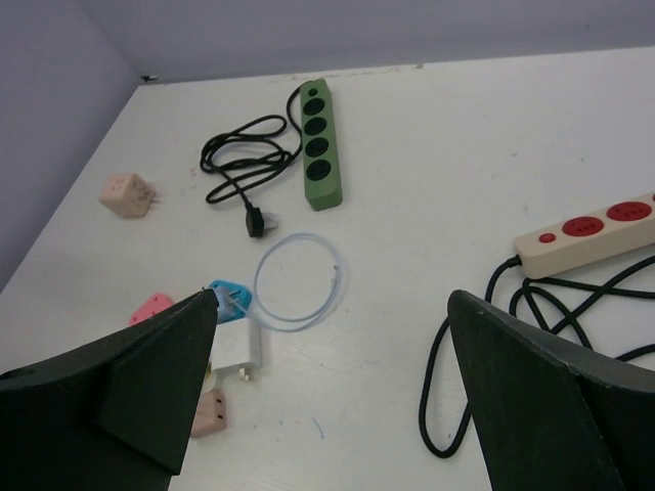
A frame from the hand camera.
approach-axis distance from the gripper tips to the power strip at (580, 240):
17.4 centimetres
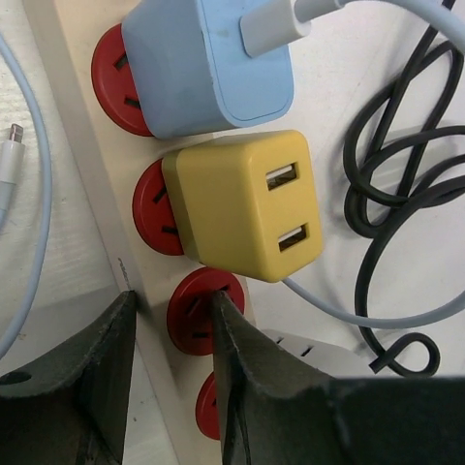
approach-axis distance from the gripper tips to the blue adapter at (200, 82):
1.5 centimetres
